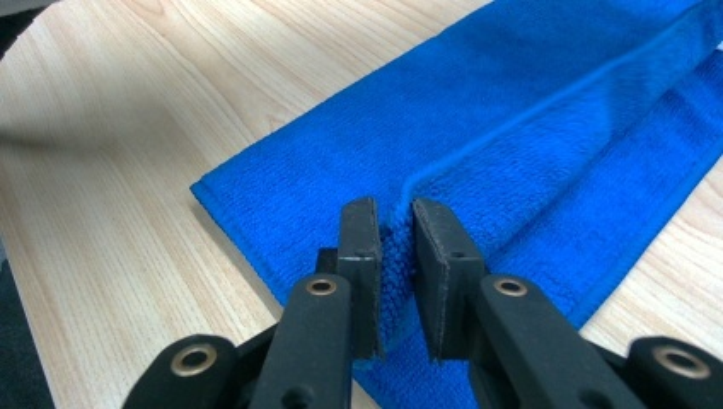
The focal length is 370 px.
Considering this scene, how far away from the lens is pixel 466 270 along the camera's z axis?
0.073 metres

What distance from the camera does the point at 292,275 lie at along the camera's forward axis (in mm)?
132

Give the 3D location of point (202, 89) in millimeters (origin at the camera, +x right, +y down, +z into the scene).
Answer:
(-91, -66, 212)

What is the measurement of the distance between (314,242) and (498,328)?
0.092 metres

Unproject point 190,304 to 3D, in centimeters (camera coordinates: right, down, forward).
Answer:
(-6.6, 3.9, 14.2)

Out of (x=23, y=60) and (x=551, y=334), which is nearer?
(x=551, y=334)

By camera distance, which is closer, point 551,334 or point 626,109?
point 551,334

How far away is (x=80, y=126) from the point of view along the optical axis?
0.648 feet

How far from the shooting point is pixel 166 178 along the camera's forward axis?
17.7 cm

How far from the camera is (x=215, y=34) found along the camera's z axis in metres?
0.242

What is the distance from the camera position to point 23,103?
21.0 centimetres

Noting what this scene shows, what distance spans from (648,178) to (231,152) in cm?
19.6

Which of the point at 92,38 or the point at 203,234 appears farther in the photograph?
the point at 92,38

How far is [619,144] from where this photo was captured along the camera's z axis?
0.576ft

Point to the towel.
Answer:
[531, 111]

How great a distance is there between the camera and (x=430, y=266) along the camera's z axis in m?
0.081

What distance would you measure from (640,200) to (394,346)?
0.430 ft

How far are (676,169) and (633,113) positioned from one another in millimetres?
32
